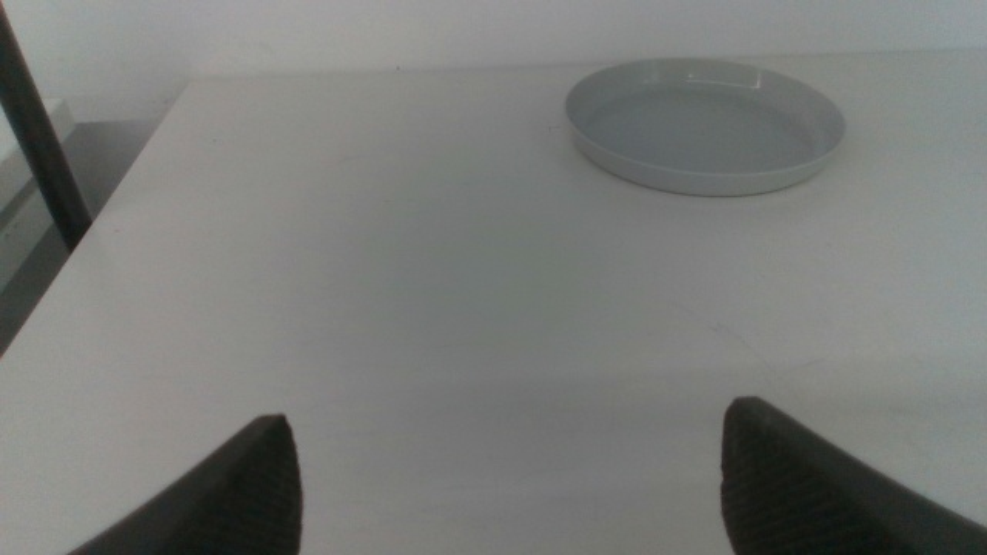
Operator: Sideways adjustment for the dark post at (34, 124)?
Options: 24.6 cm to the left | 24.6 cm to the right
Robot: 24.6 cm to the left
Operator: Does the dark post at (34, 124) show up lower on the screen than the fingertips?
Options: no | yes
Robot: no
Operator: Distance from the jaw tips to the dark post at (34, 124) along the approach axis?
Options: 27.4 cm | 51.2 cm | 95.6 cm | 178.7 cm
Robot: 27.4 cm
